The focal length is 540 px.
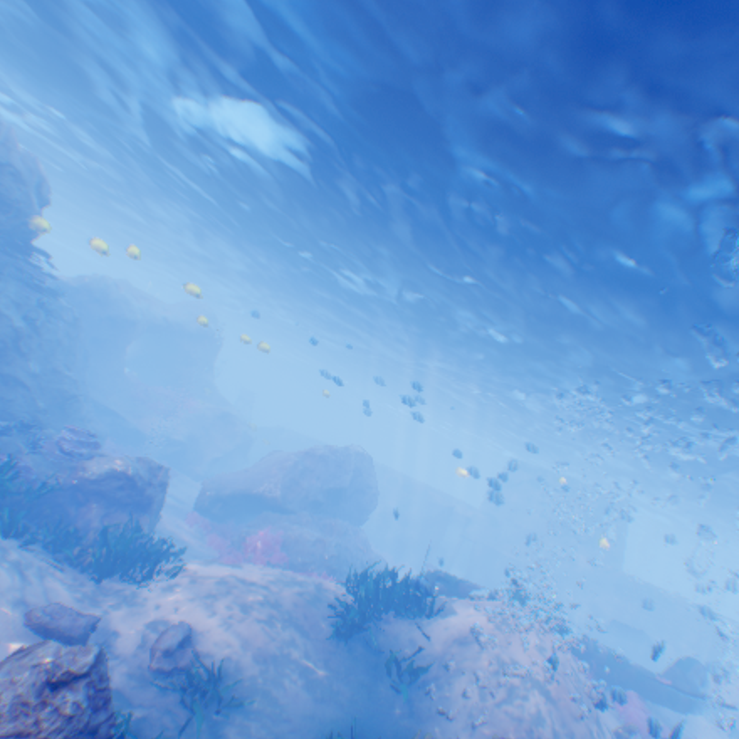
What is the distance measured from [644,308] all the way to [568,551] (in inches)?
989

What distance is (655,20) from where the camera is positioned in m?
7.92

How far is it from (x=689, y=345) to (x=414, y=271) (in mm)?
9494

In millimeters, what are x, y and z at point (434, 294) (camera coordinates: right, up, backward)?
(2589, 2953, -22047)

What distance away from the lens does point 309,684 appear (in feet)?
34.1

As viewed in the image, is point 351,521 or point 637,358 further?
point 351,521

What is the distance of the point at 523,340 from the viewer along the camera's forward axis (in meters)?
22.2

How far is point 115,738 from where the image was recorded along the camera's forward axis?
22.0 ft

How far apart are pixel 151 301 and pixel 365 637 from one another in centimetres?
2702

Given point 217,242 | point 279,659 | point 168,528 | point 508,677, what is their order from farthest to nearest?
point 217,242
point 168,528
point 508,677
point 279,659

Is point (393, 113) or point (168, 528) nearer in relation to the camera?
point (393, 113)

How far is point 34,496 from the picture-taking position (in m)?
12.9

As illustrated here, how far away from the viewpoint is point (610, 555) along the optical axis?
35872mm

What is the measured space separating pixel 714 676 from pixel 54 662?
31.2 meters

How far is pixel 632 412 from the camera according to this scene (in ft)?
80.1

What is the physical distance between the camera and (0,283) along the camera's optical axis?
16714 mm

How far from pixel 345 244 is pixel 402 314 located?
633cm

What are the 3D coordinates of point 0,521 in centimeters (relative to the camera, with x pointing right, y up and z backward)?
(-823, -341, -1164)

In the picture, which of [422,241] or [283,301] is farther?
[283,301]

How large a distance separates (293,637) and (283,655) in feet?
2.00

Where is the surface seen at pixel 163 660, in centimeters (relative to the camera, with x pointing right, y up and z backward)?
(-379, -537, -946)

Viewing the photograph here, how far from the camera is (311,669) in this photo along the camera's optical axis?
10735 mm

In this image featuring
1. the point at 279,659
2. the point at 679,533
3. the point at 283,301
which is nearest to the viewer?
the point at 279,659
